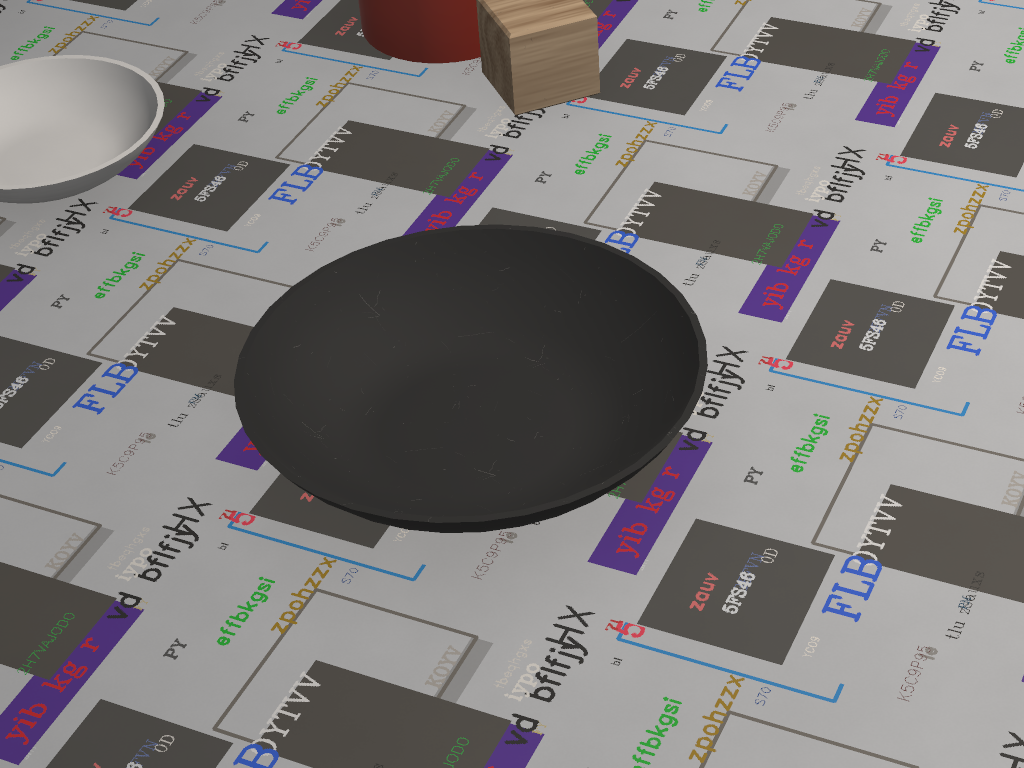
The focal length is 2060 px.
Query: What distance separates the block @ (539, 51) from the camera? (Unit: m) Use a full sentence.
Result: Looking through the camera, the block @ (539, 51) is about 0.938 m away.
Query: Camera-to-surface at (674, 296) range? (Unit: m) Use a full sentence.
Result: In this image, the depth of the surface at (674, 296) is roughly 0.780 m.
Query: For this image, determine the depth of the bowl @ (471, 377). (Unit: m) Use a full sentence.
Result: The depth of the bowl @ (471, 377) is 0.802 m.
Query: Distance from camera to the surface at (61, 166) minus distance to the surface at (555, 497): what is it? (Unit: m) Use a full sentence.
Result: Seen from the camera, the surface at (61, 166) lies further off than the surface at (555, 497) by about 0.197 m.
